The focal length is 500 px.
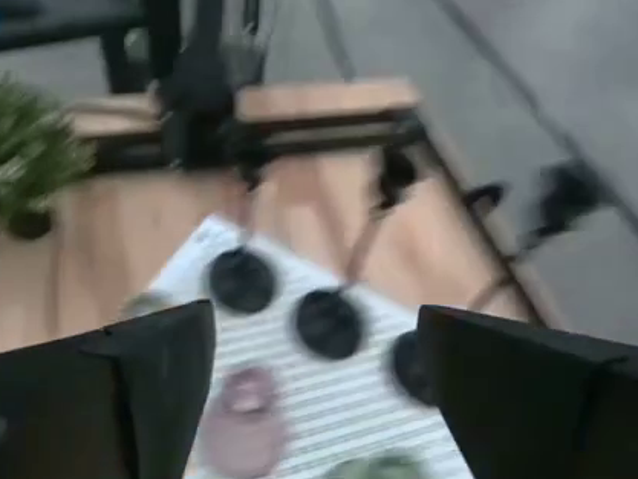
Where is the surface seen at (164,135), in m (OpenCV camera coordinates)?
(-0.243, -0.163, 0.756)

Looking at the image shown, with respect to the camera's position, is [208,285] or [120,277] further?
[120,277]

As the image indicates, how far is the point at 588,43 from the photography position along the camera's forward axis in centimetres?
317.9

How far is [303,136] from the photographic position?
828mm

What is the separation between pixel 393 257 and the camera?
711 millimetres

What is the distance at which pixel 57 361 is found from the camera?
5.6 cm

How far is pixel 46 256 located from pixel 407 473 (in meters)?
0.529

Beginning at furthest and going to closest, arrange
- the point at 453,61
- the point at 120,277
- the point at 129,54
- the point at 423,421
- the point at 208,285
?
the point at 453,61 > the point at 129,54 > the point at 120,277 > the point at 208,285 > the point at 423,421

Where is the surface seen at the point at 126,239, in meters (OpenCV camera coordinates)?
(-0.262, 0.000, 0.652)

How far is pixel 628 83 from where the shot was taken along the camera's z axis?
2.946 meters

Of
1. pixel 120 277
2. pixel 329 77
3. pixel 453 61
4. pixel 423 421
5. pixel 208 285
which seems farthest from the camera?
pixel 453 61

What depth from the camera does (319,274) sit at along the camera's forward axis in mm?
481

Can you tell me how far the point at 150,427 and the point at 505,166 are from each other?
2434mm

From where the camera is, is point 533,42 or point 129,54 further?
point 533,42

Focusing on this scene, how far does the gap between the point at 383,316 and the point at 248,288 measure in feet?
0.417

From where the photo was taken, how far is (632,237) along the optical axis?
84.72 inches

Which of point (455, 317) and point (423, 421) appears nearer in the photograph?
point (455, 317)

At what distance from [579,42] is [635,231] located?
61.60 inches

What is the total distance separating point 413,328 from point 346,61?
2.426 meters

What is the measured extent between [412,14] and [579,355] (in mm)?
3364

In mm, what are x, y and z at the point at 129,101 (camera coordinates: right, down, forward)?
(-324, -235, 816)

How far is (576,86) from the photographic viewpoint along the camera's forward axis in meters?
2.859

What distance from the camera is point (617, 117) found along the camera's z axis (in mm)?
2720
